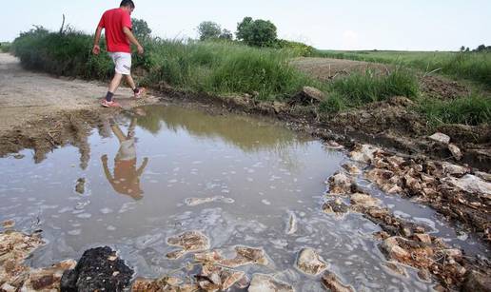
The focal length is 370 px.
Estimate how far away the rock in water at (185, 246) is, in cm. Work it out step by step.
Edge pixels: (166, 255), (209, 242)
Physical span ≈ 25.7 cm
Span in pixels = √((209 − 166)² + (255 − 242)²) = 45 px
Distance from the camera = focal length × physical span / span in pixels = 370 × 25.7 / 45 = 211.3 cm
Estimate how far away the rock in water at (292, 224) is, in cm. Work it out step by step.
Edge pixels: (292, 211), (289, 234)
Physical span ≈ 14.5 cm
Span in pixels = √((292 − 289)² + (234 − 211)²) = 23 px
Distance from the camera = focal length × physical span / span in pixels = 370 × 14.5 / 23 = 233.3 cm
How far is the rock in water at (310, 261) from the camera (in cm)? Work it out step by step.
Edge pixels: (300, 250), (320, 273)
Physical span ≈ 16.0 cm
Span in pixels = √((320 − 300)² + (273 − 250)²) = 30 px
Distance from the camera = focal length × physical span / span in pixels = 370 × 16.0 / 30 = 197.3 cm
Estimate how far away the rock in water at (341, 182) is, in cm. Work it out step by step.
Edge pixels: (327, 183), (353, 183)
Physical span ≈ 20.2 cm
Span in pixels = 353 − 327 = 26 px
Distance from the camera = focal length × physical span / span in pixels = 370 × 20.2 / 26 = 287.5 cm
